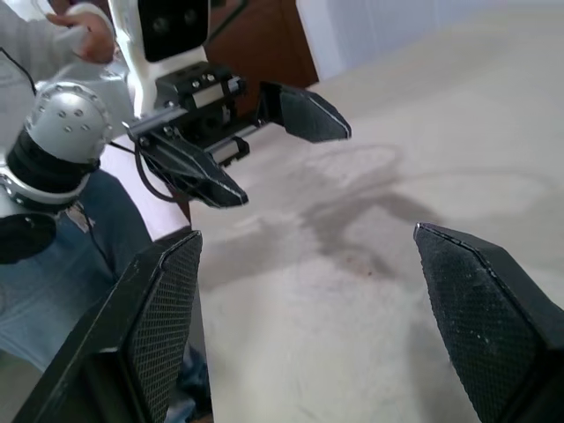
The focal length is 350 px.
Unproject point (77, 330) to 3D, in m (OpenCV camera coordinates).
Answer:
(-0.037, 0.022, 0.063)

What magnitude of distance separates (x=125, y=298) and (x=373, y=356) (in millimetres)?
206

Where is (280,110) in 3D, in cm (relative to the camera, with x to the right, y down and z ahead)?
(0.2, -6.3, 21.7)

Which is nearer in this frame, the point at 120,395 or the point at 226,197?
the point at 120,395

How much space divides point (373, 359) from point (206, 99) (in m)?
0.196

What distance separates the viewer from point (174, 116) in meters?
0.195

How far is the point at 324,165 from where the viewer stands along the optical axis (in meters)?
0.461

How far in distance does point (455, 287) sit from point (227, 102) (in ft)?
0.562

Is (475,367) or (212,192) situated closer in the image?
(475,367)

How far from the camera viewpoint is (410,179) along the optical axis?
36.9 cm

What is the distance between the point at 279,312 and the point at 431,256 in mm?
215

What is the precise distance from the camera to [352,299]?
0.276 metres

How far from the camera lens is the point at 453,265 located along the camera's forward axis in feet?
0.272

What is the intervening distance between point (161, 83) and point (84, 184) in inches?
6.39

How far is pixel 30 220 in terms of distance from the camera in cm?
29.3

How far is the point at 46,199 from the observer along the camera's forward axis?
0.288 m

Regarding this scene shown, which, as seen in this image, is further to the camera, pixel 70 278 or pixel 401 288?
pixel 70 278

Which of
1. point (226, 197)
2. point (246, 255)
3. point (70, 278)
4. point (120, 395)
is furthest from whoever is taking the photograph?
point (70, 278)

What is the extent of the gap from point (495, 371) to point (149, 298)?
2.67 inches

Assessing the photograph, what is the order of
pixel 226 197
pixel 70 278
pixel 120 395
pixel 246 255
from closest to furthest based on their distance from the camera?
pixel 120 395, pixel 226 197, pixel 246 255, pixel 70 278

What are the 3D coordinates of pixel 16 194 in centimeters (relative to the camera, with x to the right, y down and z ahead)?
(-21.1, -1.5, 27.7)

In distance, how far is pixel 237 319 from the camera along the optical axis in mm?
305

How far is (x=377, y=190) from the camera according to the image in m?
0.374
